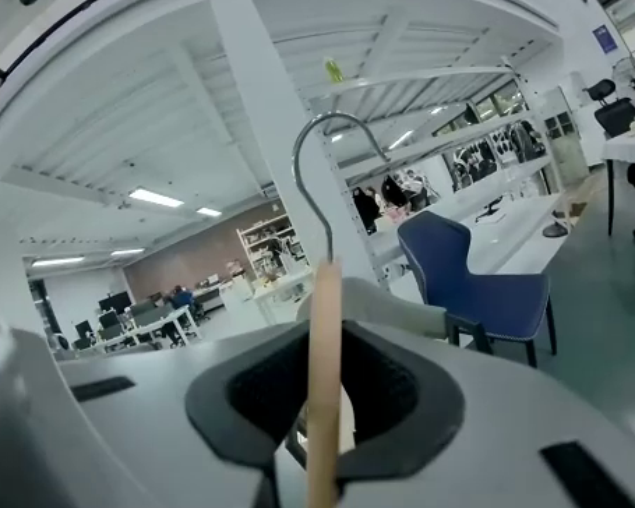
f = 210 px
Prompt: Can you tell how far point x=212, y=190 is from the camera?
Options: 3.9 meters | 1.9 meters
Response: 3.9 meters

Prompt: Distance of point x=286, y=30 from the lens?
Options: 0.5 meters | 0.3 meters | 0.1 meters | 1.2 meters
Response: 1.2 meters

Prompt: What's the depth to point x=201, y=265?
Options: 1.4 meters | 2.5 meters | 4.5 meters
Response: 4.5 meters

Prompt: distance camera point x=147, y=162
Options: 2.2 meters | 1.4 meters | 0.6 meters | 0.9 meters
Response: 2.2 meters

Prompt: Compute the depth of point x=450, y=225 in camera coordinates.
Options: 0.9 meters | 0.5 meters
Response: 0.9 meters

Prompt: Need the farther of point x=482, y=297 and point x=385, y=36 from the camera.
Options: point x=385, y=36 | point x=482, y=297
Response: point x=385, y=36

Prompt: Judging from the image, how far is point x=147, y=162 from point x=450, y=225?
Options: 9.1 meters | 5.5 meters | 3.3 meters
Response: 3.3 meters

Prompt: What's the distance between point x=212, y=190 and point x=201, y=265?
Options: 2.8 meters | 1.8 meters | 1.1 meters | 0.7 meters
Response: 1.8 meters

